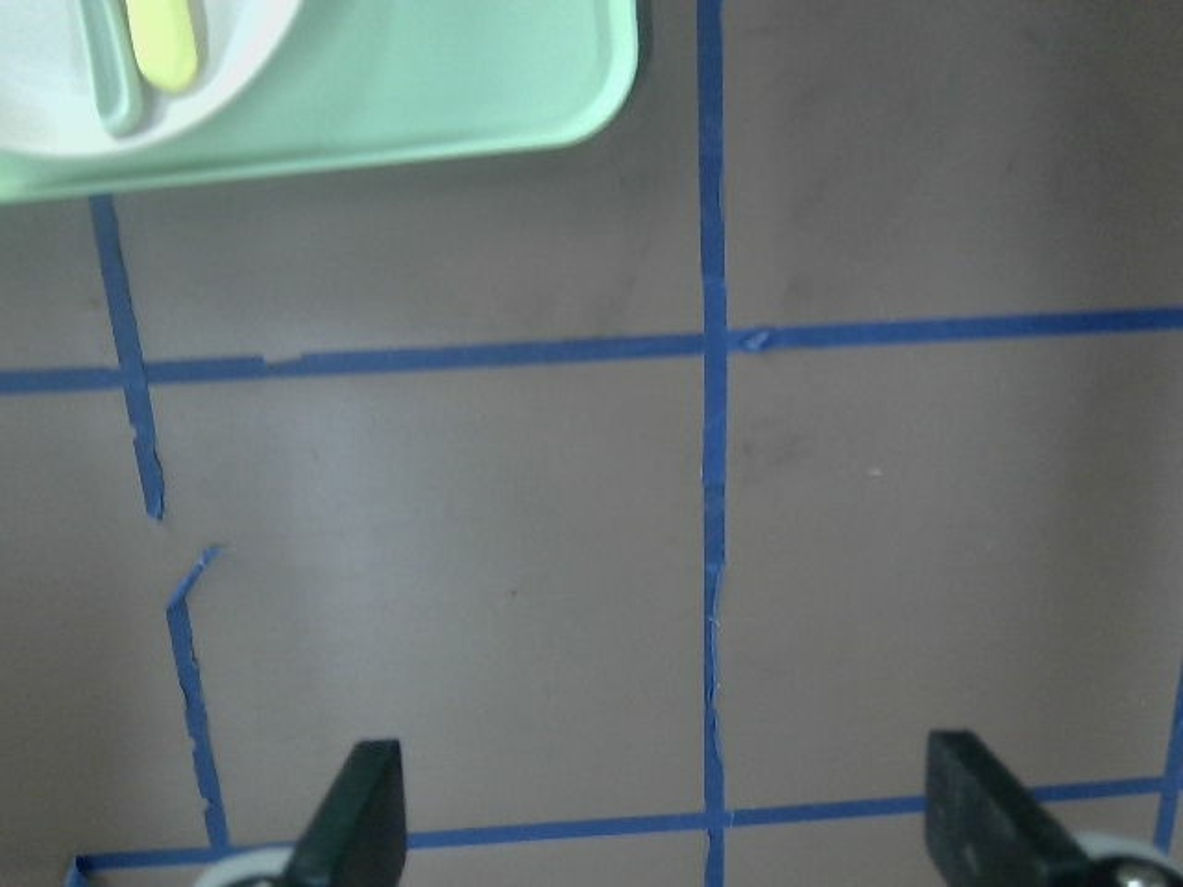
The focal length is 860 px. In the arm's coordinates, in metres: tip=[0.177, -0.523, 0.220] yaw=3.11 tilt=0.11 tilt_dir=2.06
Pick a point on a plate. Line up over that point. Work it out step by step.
Plate: pixel (47, 100)
Going straight down, the gripper lands at: (599, 479)
Offset right in the image ≈ -0.208 m
Offset up in the image ≈ 0.159 m
Image right, in the arm's axes = (cos(yaw), sin(yaw)) = (cos(3.11), sin(3.11)) = (-1.000, 0.032)
Image up, in the arm's axes = (-sin(yaw), cos(yaw)) = (-0.032, -1.000)
Move = offset right × image right + offset up × image up = -0.208 × (-1.000, 0.032) + 0.159 × (-0.032, -1.000) = (0.203, -0.166) m
Target = tip + move = (0.177, -0.523) + (0.203, -0.166) = (0.380, -0.689) m
Length of the move = √(0.203² + (-0.166)²) = 0.262 m
Lined up before the move (within 0.02 m)? 0.262 ≥ 0.02, so no
